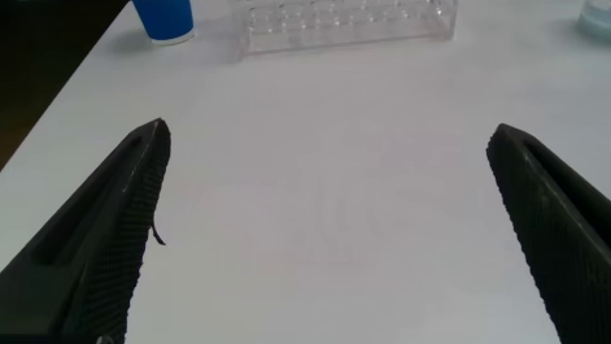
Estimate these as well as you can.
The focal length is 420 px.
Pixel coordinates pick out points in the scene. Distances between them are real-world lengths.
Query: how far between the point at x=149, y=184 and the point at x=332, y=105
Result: 296 millimeters
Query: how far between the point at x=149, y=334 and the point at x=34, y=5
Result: 3432 millimeters
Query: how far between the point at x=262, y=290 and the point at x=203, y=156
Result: 140 millimeters
